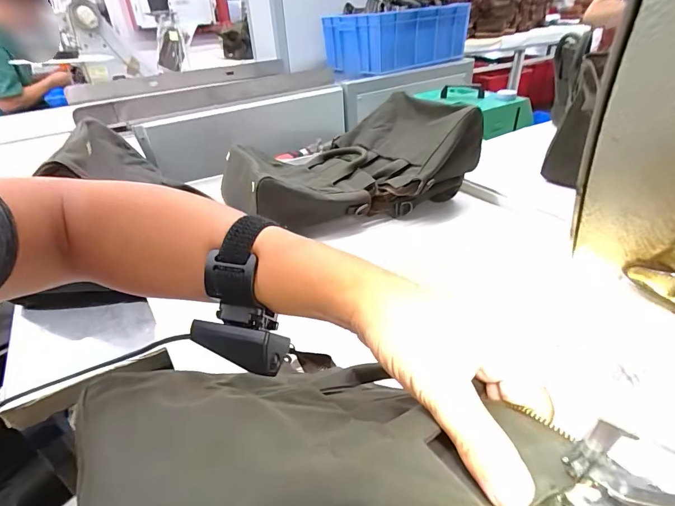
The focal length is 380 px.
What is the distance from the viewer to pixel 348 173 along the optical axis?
66.2 cm

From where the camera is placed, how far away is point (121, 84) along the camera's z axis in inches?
55.72

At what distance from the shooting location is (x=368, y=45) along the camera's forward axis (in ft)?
4.834

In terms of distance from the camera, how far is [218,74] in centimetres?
156.3

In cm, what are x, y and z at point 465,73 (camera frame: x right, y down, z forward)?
(53.3, -74.6, 158.1)

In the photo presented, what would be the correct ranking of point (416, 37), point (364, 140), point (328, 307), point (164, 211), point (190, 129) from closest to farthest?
1. point (328, 307)
2. point (164, 211)
3. point (364, 140)
4. point (190, 129)
5. point (416, 37)

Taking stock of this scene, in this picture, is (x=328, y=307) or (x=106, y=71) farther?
(x=106, y=71)

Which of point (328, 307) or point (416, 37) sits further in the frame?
point (416, 37)

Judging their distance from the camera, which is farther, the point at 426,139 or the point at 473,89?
the point at 473,89

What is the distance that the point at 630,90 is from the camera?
0.079m

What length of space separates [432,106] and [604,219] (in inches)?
27.33

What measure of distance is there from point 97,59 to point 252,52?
2.879 ft

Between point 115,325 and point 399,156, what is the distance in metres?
0.539

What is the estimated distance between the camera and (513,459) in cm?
16.8

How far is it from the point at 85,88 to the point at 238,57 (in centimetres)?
123.7

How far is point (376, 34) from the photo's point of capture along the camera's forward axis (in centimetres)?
140.8

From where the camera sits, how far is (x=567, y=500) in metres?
0.168

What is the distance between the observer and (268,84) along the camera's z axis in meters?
1.223

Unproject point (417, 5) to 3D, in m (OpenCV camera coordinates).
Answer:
(0.315, -0.971, 1.495)

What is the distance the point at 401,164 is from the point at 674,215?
61.6cm

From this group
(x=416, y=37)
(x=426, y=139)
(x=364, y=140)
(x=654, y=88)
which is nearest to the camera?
(x=654, y=88)

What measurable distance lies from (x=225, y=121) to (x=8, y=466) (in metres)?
0.927

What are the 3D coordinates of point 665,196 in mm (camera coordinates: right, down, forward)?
(72, -12, 83)
